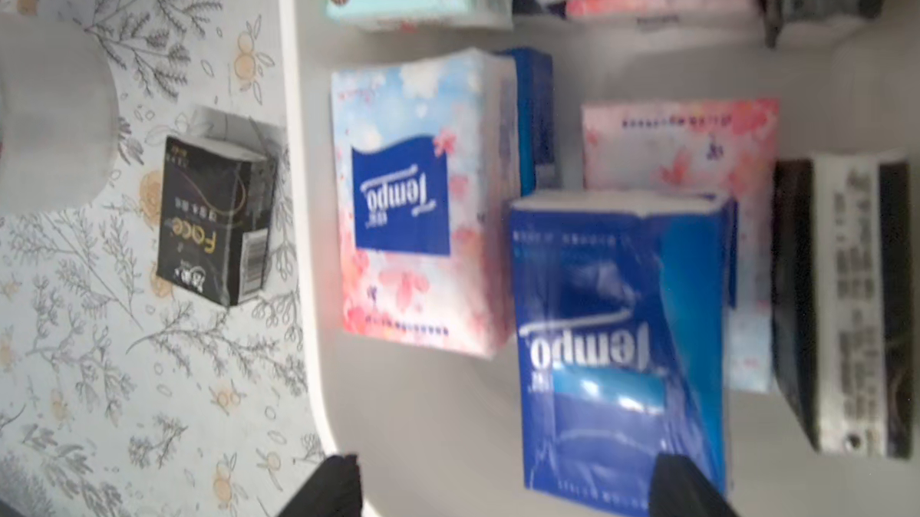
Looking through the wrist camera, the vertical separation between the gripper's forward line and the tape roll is 1.0 inches up.
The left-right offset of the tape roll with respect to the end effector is 9.0 inches left.
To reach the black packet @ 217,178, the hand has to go left.
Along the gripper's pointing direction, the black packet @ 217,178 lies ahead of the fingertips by 5.3 inches.
